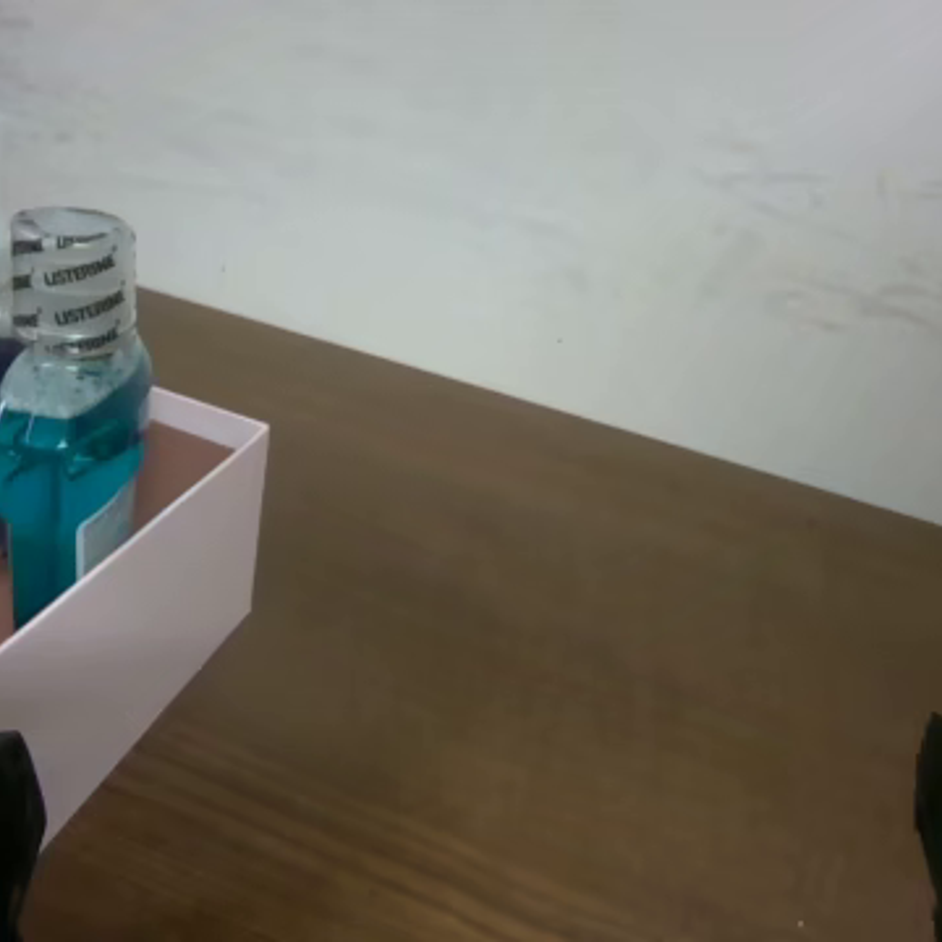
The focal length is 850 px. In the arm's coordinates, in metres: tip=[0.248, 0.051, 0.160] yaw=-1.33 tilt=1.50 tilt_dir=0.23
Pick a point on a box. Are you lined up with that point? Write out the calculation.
Box: at (71, 681)
Spot straight below the gripper: below the picture
Offset right in the picture ≈ -0.086 m
Offset up in the picture ≈ 0.114 m
Picture right, in the arm's axes = (cos(yaw), sin(yaw)) = (cos(-1.33), sin(-1.33)) = (0.238, -0.971)
Picture up, in the arm's axes = (-sin(yaw), cos(yaw)) = (0.971, 0.238)
Move = offset right × picture right + offset up × picture up = -0.086 × (0.238, -0.971) + 0.114 × (0.971, 0.238) = (0.090, 0.111) m
Target = tip + move = (0.248, 0.051) + (0.090, 0.111) = (0.338, 0.162) m
Length of the move = √(0.090² + 0.111²) = 0.143 m
Lined up (within 0.02 m)? 0.143 ≥ 0.02, so no
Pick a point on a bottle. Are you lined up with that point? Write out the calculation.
Bottle: at (71, 404)
Spot straight below the gripper: below the picture
Offset right in the picture ≈ -0.098 m
Offset up in the picture ≈ 0.143 m
Picture right, in the arm's axes = (cos(yaw), sin(yaw)) = (cos(-1.33), sin(-1.33)) = (0.238, -0.971)
Picture up, in the arm's axes = (-sin(yaw), cos(yaw)) = (0.971, 0.238)
Move = offset right × picture right + offset up × picture up = -0.098 × (0.238, -0.971) + 0.143 × (0.971, 0.238) = (0.116, 0.129) m
Target = tip + move = (0.248, 0.051) + (0.116, 0.129) = (0.364, 0.180) m
Length of the move = √(0.116² + 0.129²) = 0.173 m
Lined up (within 0.02 m)? 0.173 ≥ 0.02, so no
